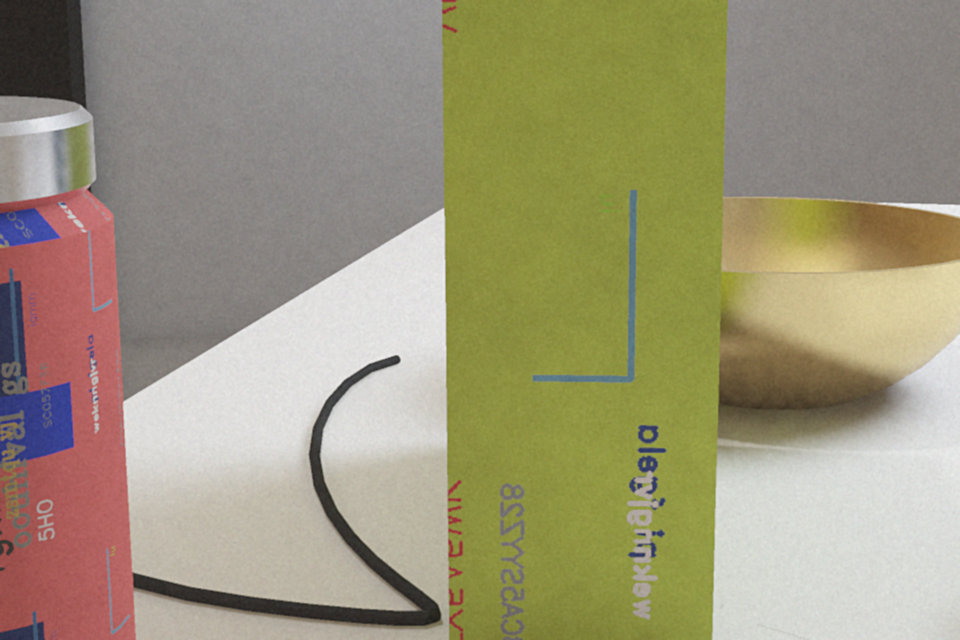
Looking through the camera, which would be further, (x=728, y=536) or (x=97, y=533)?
(x=728, y=536)

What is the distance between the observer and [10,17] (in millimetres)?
3441

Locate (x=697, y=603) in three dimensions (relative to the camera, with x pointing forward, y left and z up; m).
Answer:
(0.424, -0.053, -0.069)

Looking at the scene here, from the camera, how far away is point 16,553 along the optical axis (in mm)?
300

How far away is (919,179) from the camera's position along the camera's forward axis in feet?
12.786

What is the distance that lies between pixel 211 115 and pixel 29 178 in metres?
3.401

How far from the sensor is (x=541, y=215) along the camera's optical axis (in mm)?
405

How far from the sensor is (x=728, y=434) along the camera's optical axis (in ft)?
2.009

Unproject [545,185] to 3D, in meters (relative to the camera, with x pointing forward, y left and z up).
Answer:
(0.404, -0.015, 0.031)

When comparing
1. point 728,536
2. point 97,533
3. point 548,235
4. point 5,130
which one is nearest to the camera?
point 5,130

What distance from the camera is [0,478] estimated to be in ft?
0.972

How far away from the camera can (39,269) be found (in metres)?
0.295

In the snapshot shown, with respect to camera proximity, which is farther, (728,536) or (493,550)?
(728,536)

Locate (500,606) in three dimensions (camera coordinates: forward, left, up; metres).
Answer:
(0.427, -0.005, -0.070)

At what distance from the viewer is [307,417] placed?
0.637 meters

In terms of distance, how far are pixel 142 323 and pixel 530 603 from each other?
336.5 cm

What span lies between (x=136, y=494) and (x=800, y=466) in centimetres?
21.6

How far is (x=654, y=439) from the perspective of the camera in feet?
1.362

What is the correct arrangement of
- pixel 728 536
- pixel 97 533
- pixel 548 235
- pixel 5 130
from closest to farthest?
1. pixel 5 130
2. pixel 97 533
3. pixel 548 235
4. pixel 728 536

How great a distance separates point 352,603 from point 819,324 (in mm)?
211

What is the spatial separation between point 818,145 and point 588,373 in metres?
3.530

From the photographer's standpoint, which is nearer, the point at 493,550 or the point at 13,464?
the point at 13,464

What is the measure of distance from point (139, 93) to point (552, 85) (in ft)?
10.869
